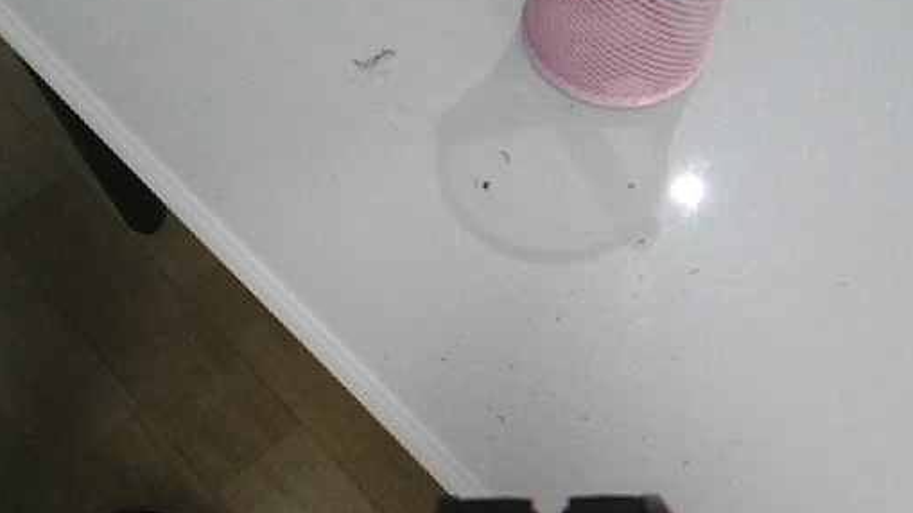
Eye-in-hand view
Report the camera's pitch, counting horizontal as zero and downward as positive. 63 deg
